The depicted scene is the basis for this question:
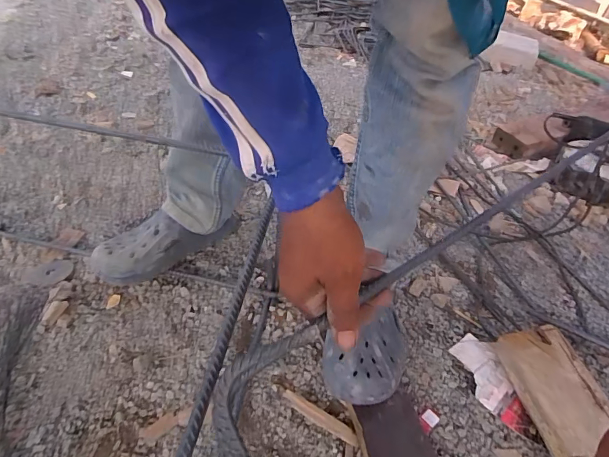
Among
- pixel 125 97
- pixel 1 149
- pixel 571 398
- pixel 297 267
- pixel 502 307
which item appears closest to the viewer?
pixel 297 267

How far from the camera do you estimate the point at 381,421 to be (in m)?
0.543

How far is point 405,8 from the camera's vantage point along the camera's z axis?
394 millimetres

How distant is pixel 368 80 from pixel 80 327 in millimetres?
552

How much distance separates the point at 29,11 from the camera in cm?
166.9

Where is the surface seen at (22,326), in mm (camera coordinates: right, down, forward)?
(-420, 145, 636)

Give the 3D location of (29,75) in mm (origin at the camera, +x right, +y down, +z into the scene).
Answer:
(-834, -469, 1260)

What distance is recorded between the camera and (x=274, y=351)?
28.5cm

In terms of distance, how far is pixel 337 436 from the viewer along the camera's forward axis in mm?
547

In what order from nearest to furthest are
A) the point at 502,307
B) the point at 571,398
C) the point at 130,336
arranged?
the point at 571,398 → the point at 130,336 → the point at 502,307

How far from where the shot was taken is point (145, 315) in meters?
0.669

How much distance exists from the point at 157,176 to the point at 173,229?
27.6 cm

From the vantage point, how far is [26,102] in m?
1.144

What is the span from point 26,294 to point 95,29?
131.8 centimetres

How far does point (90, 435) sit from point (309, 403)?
0.916 feet

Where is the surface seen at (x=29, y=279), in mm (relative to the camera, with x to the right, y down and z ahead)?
(-455, 82, 701)

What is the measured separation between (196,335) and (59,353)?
0.627 feet

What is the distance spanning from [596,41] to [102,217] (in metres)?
2.405

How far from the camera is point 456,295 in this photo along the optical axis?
727 millimetres

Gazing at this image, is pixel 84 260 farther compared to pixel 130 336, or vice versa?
pixel 84 260

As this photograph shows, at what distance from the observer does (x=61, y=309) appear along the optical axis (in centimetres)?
64.4

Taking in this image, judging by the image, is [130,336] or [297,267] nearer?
[297,267]

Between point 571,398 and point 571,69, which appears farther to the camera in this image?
point 571,69
